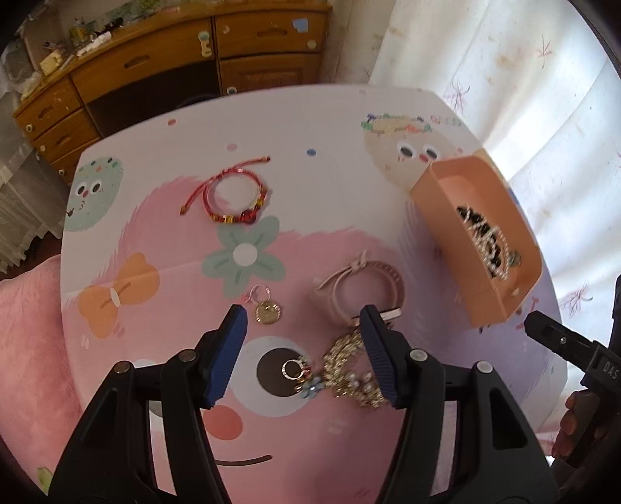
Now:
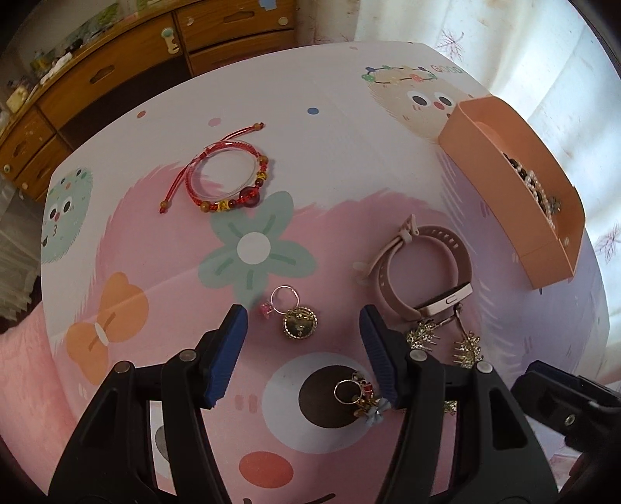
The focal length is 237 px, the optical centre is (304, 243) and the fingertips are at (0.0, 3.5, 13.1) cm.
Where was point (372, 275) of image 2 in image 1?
[325, 289]
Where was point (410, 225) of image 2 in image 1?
[360, 257]
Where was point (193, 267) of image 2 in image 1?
[199, 260]
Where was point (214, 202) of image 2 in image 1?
[222, 216]
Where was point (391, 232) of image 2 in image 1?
[346, 260]
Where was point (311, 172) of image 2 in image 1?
[298, 205]
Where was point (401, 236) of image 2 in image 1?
[350, 265]
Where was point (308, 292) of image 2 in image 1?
[277, 292]
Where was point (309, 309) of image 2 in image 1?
[275, 304]
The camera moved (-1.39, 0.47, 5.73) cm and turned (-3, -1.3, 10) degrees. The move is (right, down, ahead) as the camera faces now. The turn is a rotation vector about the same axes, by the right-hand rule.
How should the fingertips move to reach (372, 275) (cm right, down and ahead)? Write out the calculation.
Match in image 1: (325, 289)
Lens distortion: small
Without the rotation = (325, 289) rotated by (3, 1.3, -10) degrees = (337, 272)
Shift in x = 337 − 372 = -35 px
Pixels from centre = 337 − 304 = 33 px
Depth = (focal length × move right − pixels from centre × move ahead) ÷ shift = (237 × (-1.39) − 33 × 5.73) ÷ (-35) = (-329.43 − 189.09) ÷ (-35) = -518.52 ÷ (-35) = 14.8 cm
Right of the camera ≈ 4.4 cm
Down from the camera ≈ 2.1 cm
Offset = (right, down, depth) − fingertips = (4.4, 2.1, 14.8) − (0.0, 3.5, 13.1) = (4.4, -1.4, 1.7) cm
Between the fingers? no
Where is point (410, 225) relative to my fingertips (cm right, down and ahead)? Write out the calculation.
Match in image 1: (360, 257)
Lens distortion: too large to triangulate
Depth by eye ≈ 14.1 cm
Right of the camera ≈ 6.8 cm
Down from the camera ≈ -1.2 cm
Offset = (right, down, depth) − fingertips = (6.8, -1.2, 14.1) − (0.0, 3.5, 13.1) = (6.8, -4.7, 1.0) cm
Between the fingers? no
